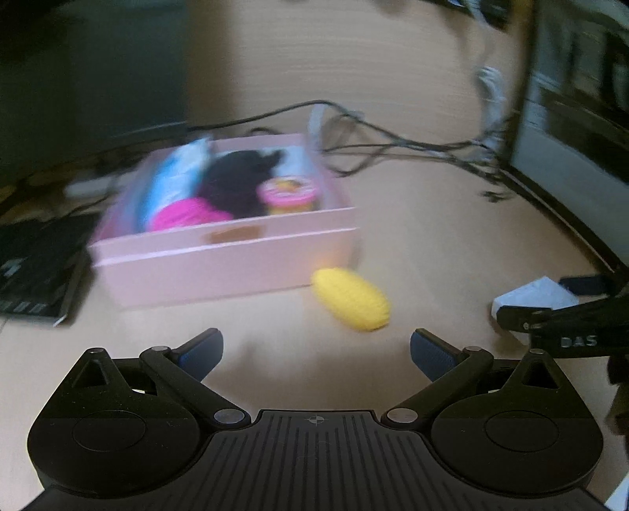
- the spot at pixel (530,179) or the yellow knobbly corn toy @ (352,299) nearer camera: The yellow knobbly corn toy @ (352,299)
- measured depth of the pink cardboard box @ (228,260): 196mm
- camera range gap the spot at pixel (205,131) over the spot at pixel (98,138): 150mm
